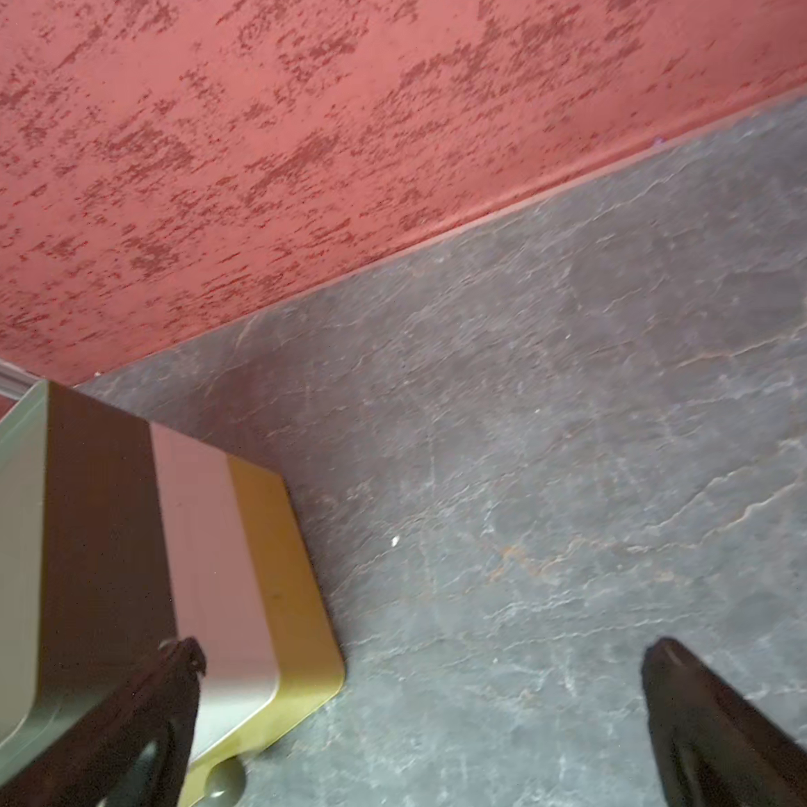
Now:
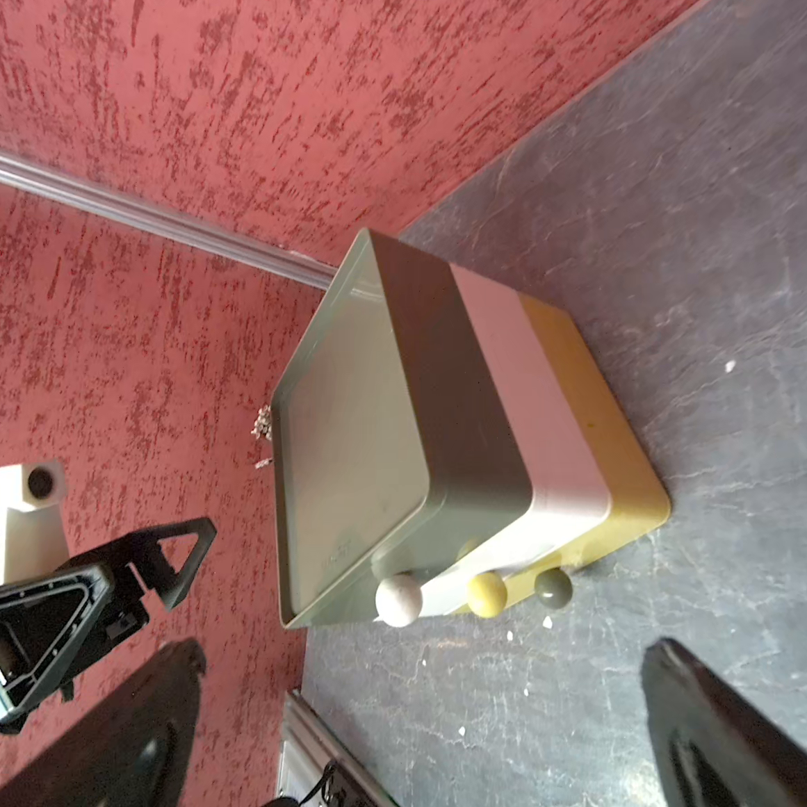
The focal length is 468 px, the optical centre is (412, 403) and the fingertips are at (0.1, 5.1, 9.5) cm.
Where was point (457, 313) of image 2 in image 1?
[144, 480]
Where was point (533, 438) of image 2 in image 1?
[201, 620]
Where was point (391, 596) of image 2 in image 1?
out of view
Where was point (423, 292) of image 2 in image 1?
[100, 460]
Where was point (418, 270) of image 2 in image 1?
[105, 432]
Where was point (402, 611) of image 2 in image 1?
out of view
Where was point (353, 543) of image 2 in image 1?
out of view
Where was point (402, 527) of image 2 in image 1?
out of view
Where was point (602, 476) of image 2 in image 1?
[274, 653]
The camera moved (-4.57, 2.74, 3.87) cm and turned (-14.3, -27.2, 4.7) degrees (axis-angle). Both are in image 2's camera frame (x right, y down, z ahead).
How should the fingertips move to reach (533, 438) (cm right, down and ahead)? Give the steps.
Same point in image 1: (201, 620)
Lens distortion: small
With the camera's turn undone = (201, 620) rotated by (14.3, 27.2, -4.7) degrees = (454, 483)
Disparity in x = 454 - 533 = -79 px
Pixels from centre = 454 - 412 = 42 px
Depth = (focal length * move right - pixels from centre * move ahead) / disparity = (468 * (-4.57) - 42 * 3.87) / (-79) = (-2138.76 - 162.54) / (-79) = -2301.3 / (-79) = 29.1 cm
Right of the camera ~ 7.5 cm
Down from the camera ~ 2.0 cm
Offset = (right, down, depth) - fingertips = (7.5, 2.0, 29.1) - (0.1, 5.1, 9.5) = (7.4, -3.1, 19.6) cm
Between the fingers? no
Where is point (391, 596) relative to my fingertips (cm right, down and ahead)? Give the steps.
Same point in image 1: out of view, so can't triangulate
Depth ~ 27.3 cm
Right of the camera ~ -1.2 cm
Down from the camera ~ 10.5 cm
Offset = (right, down, depth) - fingertips = (-1.2, 10.5, 27.3) - (0.1, 5.1, 9.5) = (-1.3, 5.4, 17.8) cm
Between the fingers? no
